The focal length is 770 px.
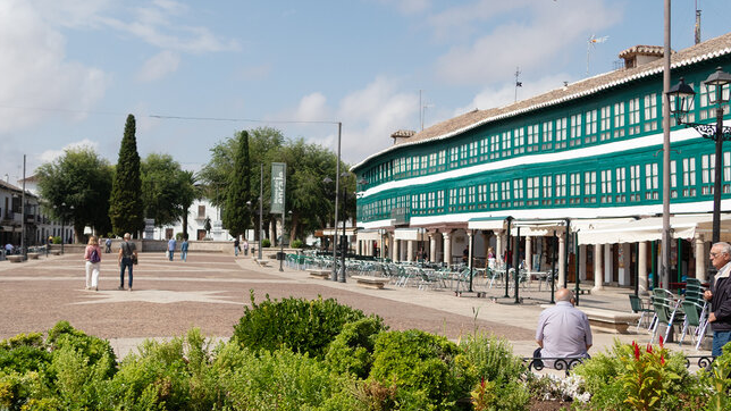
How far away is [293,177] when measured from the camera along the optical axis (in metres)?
75.4

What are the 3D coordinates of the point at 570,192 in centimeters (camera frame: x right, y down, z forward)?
(949, -59, 3644)

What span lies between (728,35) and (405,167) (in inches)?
1126

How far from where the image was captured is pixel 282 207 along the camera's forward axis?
140 feet

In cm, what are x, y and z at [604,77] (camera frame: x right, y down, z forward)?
(1129, -603, 3738)

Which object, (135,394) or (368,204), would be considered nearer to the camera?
(135,394)

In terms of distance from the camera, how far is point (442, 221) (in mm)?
49021

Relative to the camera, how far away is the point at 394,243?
58.5 meters

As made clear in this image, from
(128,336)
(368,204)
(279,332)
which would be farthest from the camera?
(368,204)

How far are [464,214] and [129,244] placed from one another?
85.8ft

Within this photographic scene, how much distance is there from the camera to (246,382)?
574 centimetres

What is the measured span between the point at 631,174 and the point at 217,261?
3083cm

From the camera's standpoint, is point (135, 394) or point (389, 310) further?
point (389, 310)

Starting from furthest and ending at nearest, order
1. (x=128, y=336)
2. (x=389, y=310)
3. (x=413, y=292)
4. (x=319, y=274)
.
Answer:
(x=319, y=274) > (x=413, y=292) > (x=389, y=310) > (x=128, y=336)

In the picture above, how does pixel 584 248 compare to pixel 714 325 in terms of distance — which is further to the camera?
pixel 584 248

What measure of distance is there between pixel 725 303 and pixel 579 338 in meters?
1.51

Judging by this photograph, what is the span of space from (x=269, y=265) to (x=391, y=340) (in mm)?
45915

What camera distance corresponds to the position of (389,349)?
575cm

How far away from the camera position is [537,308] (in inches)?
862

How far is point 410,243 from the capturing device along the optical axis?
57.3 m

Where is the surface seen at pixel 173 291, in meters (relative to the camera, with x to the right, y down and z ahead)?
(-5.79, 2.58, 23.03)

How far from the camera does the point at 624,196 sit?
32540mm

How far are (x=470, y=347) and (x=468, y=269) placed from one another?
76.4 ft
